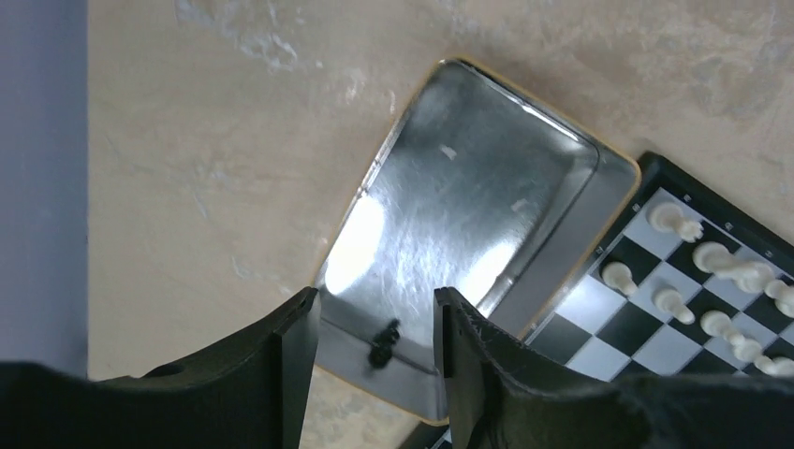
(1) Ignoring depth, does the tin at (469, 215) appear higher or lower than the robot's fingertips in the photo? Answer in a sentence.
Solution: In the photo, the tin at (469, 215) appears higher than the robot's fingertips.
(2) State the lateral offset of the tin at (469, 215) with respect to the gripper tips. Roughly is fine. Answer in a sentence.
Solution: That's 5 cm to the right.
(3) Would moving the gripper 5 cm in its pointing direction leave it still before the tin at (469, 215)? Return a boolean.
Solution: true
